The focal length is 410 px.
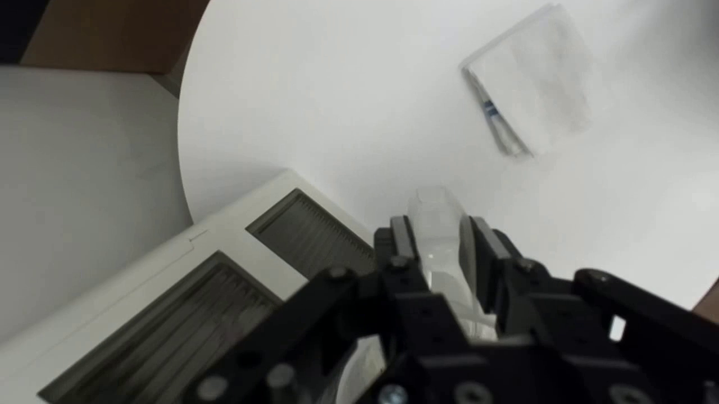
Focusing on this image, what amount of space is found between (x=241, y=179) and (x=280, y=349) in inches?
26.18

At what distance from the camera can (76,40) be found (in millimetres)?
967

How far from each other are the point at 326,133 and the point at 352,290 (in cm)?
58.2

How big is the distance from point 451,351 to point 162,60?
141.1 centimetres

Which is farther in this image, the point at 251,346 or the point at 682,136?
the point at 682,136

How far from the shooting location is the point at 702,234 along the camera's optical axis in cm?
62.1

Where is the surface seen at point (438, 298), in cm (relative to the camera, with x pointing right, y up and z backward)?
(2.0, -2.4, -10.4)

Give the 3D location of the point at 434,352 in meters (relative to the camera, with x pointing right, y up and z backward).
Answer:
(0.015, -0.031, -0.084)

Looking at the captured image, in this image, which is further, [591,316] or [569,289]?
[569,289]

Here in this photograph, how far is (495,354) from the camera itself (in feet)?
0.304

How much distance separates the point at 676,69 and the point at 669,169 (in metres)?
0.141

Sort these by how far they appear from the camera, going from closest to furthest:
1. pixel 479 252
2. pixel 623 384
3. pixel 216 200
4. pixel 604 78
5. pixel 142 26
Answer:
pixel 623 384 → pixel 479 252 → pixel 604 78 → pixel 216 200 → pixel 142 26

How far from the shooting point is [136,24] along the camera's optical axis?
109.0 cm

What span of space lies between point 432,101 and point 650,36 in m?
0.304

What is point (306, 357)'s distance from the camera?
0.317 ft

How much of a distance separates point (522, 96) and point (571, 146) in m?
0.107

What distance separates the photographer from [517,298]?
0.117 metres

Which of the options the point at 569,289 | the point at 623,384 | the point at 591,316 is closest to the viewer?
the point at 623,384

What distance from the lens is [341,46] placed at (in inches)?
25.24

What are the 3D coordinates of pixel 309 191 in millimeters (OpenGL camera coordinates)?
(-85, 20, -675)

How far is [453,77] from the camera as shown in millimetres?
623

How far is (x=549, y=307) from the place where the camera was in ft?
0.332

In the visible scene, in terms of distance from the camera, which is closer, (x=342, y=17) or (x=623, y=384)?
(x=623, y=384)
